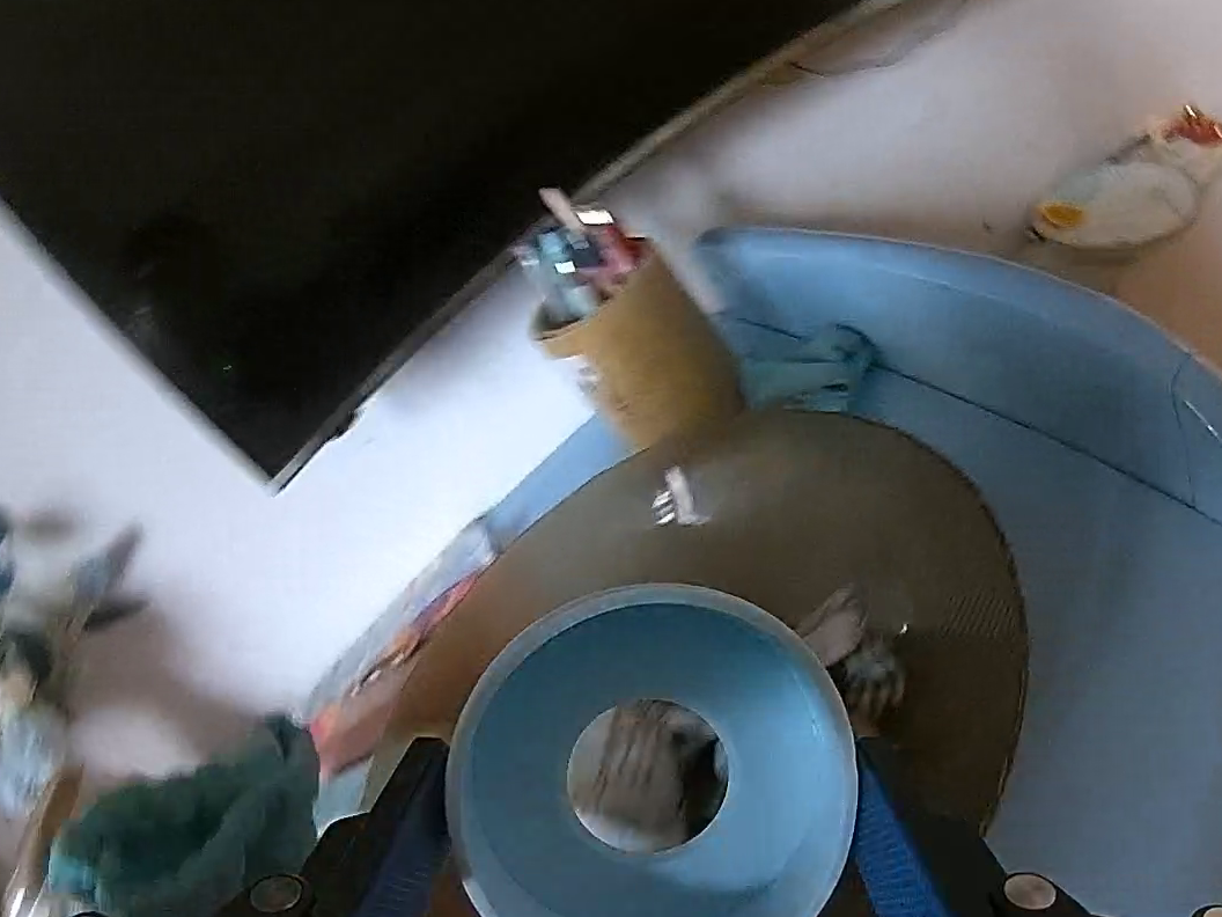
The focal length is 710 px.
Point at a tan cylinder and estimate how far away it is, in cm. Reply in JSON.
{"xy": [657, 373], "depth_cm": 40.3}
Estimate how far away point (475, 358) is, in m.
0.527
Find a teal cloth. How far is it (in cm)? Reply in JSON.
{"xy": [824, 368], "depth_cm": 37.9}
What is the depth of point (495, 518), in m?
0.568
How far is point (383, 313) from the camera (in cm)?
39.4
